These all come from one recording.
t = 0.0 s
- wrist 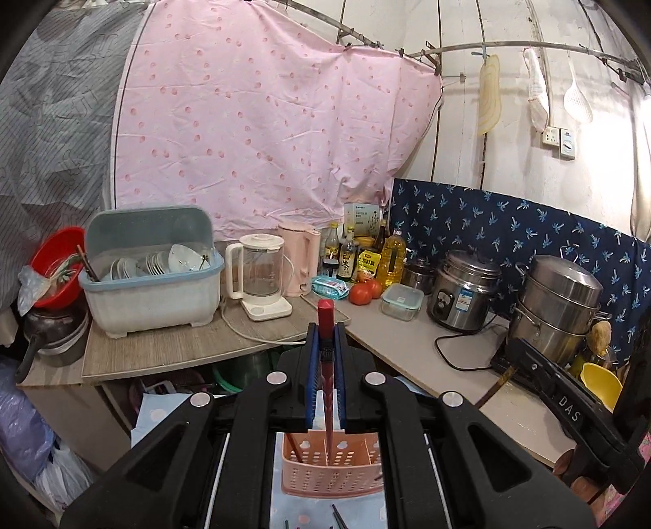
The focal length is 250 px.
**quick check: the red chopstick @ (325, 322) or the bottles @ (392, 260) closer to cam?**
the red chopstick

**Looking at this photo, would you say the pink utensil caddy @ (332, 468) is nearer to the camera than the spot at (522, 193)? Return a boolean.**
true

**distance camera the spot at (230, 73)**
around 23.8 inches

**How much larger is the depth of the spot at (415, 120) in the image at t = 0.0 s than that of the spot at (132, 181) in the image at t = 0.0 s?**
around 19.9 inches

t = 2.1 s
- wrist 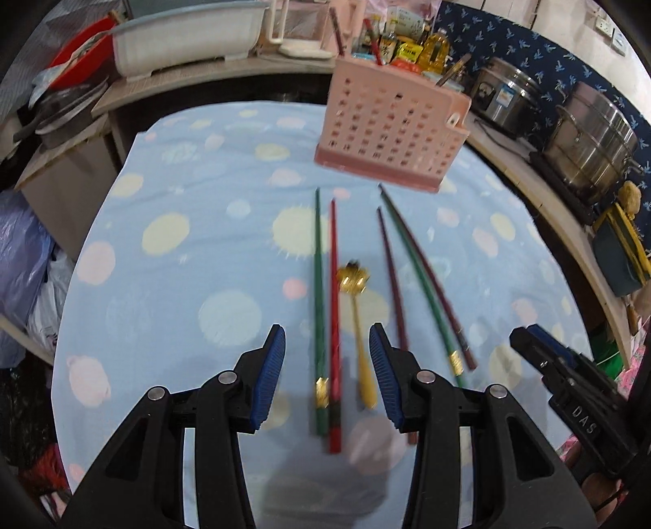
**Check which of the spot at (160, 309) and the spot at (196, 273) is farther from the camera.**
the spot at (196, 273)

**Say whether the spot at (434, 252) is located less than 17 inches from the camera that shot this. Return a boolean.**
true

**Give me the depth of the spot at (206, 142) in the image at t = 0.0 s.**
around 26.5 inches

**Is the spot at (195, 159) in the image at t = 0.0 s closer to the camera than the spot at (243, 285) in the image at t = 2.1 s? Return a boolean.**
false

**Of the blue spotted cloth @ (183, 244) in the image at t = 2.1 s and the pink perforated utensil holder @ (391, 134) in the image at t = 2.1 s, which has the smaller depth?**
the blue spotted cloth

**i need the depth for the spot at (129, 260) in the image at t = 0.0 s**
around 23.2 inches

